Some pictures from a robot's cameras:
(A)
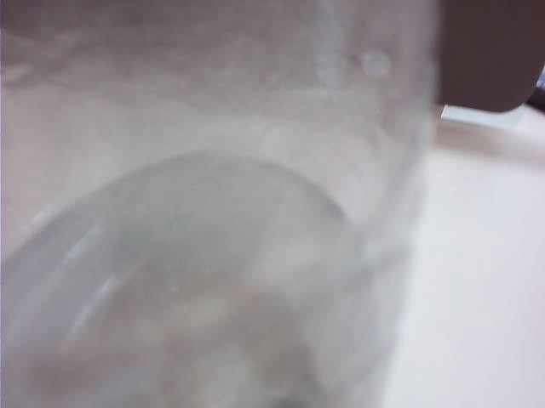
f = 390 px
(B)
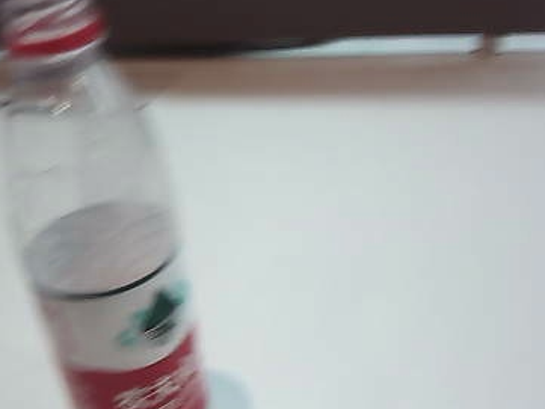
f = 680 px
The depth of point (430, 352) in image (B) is 37.9 cm.
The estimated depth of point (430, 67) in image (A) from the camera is 46.4 cm.
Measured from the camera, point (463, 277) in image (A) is 25.9 cm away.
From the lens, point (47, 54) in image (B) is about 21.6 cm away.
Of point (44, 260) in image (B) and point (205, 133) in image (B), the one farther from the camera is point (205, 133) in image (B).
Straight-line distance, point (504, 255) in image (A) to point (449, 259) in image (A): 4.6 cm.
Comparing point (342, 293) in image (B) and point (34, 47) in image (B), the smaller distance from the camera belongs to point (34, 47) in image (B).
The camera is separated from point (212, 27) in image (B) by 76.8 cm.
